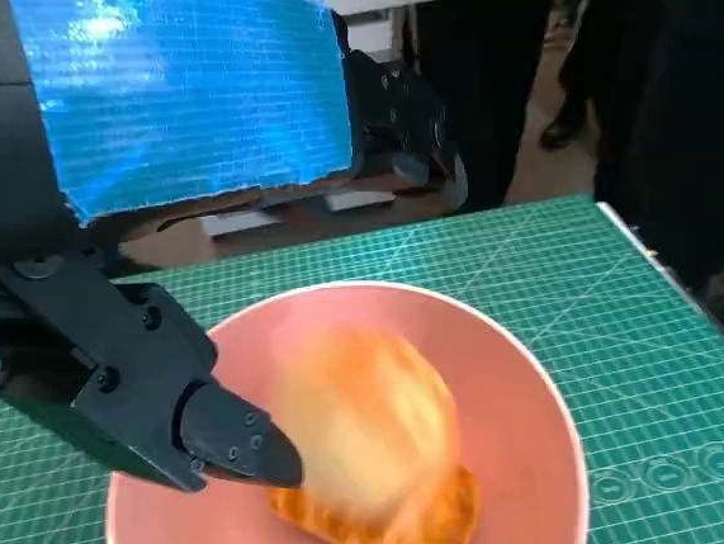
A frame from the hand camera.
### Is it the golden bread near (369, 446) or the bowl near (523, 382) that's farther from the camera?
That would be the bowl.

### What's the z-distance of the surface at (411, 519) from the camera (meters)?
Its depth is about 0.215 meters.

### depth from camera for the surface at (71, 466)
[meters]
0.321 meters or so.

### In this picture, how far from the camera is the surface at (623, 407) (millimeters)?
That's 319 millimeters.

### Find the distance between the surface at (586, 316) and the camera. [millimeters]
Around 375 millimeters.

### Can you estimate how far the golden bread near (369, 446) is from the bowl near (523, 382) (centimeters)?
Straight line: 8.5 centimeters.

